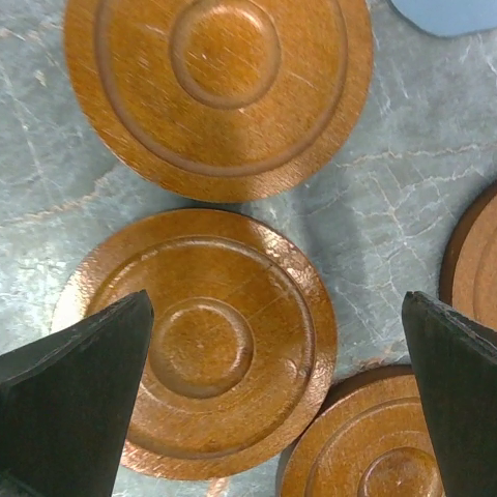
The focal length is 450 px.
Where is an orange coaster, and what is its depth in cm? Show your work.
Pixel: (220, 83)
Edge pixels: (80, 100), (364, 100)
Size in pixels = 364 - 80 = 284 px
True size ≈ 10.2 cm
Distance = focal length * true size / size in pixels = 450 * 10.2 / 284 = 16.2 cm
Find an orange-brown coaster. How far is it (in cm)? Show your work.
Pixel: (244, 333)
Edge pixels: (144, 219), (266, 459)
Size in pixels = sqrt((266 - 144)^2 + (459 - 219)^2) = 269 px
True size ≈ 10.8 cm
Distance = focal length * true size / size in pixels = 450 * 10.8 / 269 = 18.1 cm
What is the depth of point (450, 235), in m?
0.193
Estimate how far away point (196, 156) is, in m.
0.163
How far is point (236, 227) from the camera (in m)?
0.170
